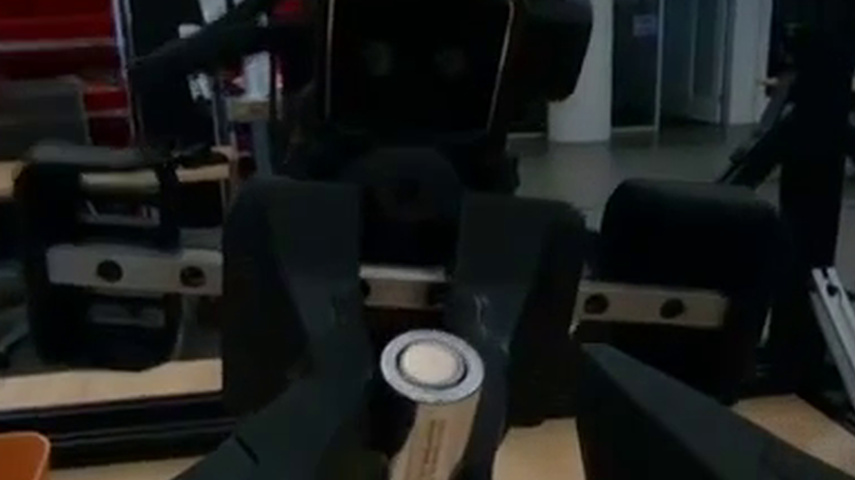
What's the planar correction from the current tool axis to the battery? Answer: 6 millimetres to the left and 7 millimetres up.
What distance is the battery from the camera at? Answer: 99 millimetres.
